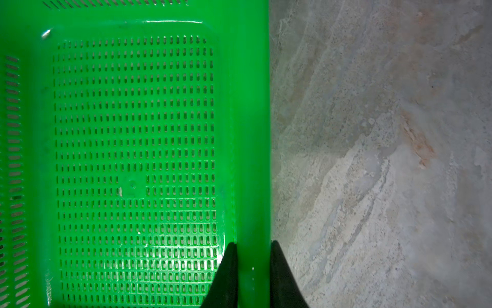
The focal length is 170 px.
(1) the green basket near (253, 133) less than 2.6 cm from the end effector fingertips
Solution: No
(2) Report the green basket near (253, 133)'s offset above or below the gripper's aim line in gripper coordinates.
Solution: Up by 6.2 cm
